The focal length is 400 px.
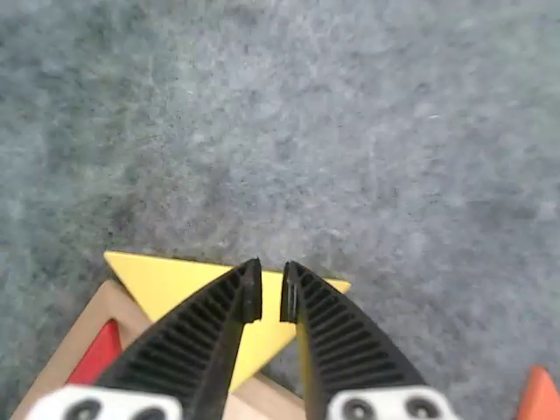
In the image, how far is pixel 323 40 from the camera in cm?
17.5

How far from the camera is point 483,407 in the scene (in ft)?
0.570

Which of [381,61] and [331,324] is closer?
[331,324]

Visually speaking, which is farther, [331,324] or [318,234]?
[318,234]

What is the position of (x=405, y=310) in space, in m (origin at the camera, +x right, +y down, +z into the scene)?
(0.056, 0.045, 0.173)

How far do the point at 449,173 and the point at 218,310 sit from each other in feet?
0.404

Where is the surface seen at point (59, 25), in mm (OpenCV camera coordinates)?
(-91, -76, 168)

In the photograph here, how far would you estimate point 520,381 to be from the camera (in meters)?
0.175

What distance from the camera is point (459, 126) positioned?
6.98 inches

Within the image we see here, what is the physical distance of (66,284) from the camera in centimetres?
16.4

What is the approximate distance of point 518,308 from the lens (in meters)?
0.176

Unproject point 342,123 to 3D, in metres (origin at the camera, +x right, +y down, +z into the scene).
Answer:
(0.029, -0.036, 0.174)

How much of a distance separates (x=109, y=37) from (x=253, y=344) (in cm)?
14.1

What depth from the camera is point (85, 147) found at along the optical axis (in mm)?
167

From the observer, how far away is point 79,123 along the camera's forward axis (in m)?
0.167

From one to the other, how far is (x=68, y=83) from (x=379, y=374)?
0.162 meters

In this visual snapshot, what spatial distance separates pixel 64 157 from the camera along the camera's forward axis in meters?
0.166

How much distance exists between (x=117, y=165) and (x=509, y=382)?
0.194 m

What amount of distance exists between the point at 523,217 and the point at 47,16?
0.224m

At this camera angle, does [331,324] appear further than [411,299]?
No
